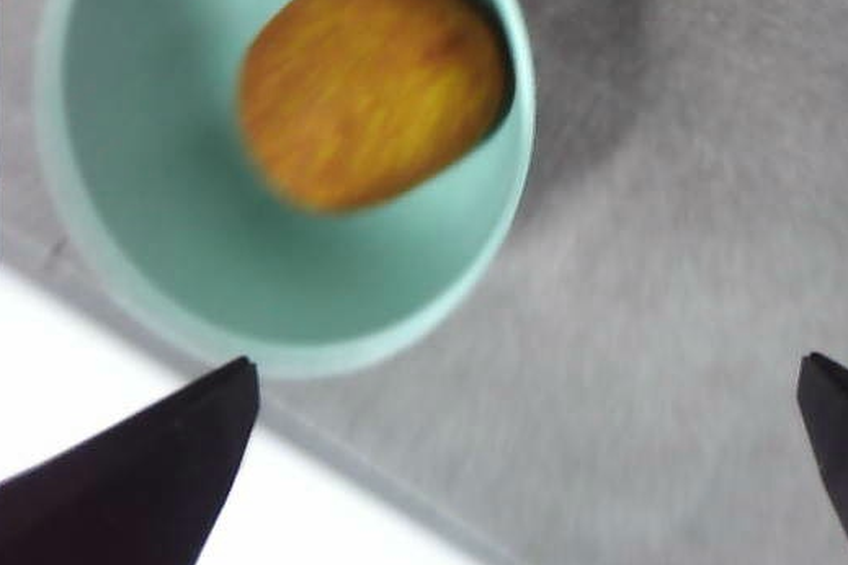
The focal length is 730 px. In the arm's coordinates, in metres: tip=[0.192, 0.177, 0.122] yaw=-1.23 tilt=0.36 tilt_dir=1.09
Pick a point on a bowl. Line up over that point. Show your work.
Bowl: at (156, 139)
Spot straight below the gripper: (610, 271)
Error right in the image ≈ -0.118 m
Error up in the image ≈ 0.036 m
Image right, in the arm's axes = (cos(yaw), sin(yaw)) = (cos(-1.23), sin(-1.23)) = (0.334, -0.942)
Image up, in the arm's axes = (-sin(yaw), cos(yaw)) = (0.942, 0.334)
Move = error right × image right + error up × image up = -0.118 × (0.334, -0.942) + 0.036 × (0.942, 0.334) = (-0.006, 0.123) m
Goal = tip + move = (0.192, 0.177) + (-0.006, 0.123) = (0.186, 0.300) m
Length of the move = √((-0.006)² + 0.123²) = 0.123 m
Lined up to begin with (within 0.02 m)? 0.123 ≥ 0.02, so no
